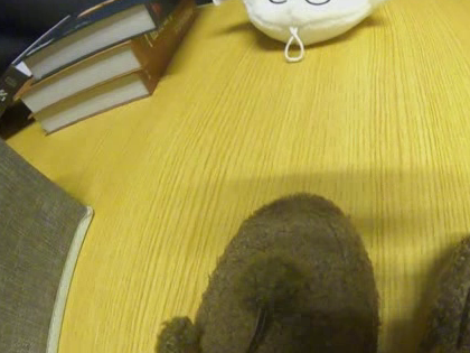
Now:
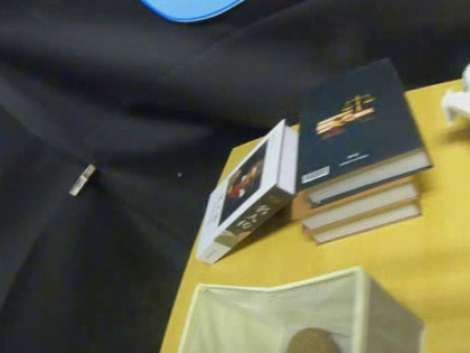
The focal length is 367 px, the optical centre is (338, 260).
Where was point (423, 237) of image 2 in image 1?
[140, 117]
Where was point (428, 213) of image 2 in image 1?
[158, 93]
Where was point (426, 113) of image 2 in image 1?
[223, 14]
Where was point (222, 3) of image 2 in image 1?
out of view
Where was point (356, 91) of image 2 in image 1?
out of view
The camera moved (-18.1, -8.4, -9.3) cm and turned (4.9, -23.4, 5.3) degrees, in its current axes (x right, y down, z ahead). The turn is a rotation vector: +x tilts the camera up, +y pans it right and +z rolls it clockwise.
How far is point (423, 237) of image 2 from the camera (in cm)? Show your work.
In image 1: (140, 117)
Lens distortion: too large to triangulate
Depth ~ 46.7 cm
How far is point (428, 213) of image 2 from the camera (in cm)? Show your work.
In image 1: (158, 93)
Lens distortion: too large to triangulate
Depth ~ 48.3 cm
